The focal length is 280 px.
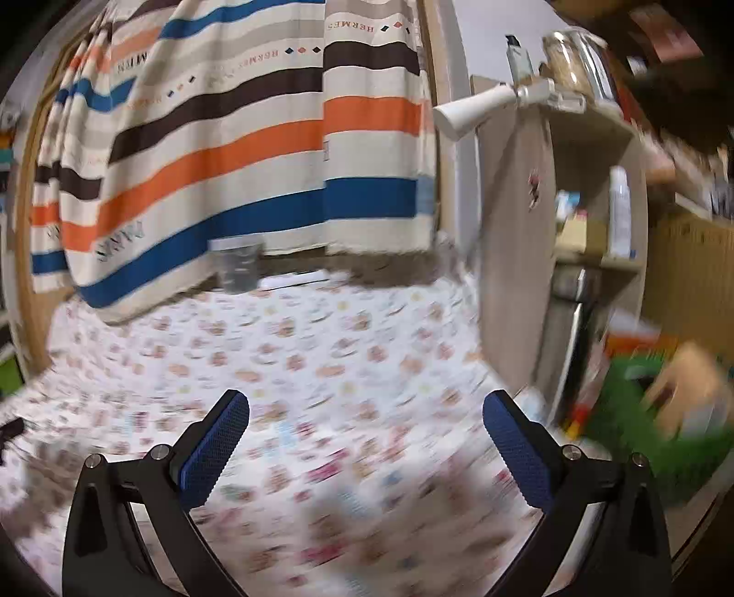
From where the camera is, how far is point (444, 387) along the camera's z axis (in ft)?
1.402

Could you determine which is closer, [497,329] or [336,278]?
[497,329]

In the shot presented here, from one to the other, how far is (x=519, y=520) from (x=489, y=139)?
52.4cm

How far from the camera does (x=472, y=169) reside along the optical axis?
1.580ft

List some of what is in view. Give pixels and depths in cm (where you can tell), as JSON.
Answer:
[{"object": "printed fabric", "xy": [344, 459], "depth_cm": 26.3}, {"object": "green bin", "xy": [642, 413]}]

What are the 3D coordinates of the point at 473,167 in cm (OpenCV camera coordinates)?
(20.8, -27.9, 47.2)

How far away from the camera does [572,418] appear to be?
0.917 feet

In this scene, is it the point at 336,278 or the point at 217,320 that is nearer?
the point at 217,320

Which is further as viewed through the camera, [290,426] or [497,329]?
[497,329]

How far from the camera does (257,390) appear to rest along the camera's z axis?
381 mm

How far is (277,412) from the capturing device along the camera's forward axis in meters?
0.347

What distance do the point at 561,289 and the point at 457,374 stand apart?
0.233 metres

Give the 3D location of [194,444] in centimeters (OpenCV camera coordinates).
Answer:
(-5.3, 4.1, 6.7)

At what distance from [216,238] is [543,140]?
568 mm

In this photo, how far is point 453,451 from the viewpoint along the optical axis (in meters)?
0.260

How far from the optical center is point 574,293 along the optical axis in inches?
9.94

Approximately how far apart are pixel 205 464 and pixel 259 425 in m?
0.276

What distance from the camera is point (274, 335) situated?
461 mm
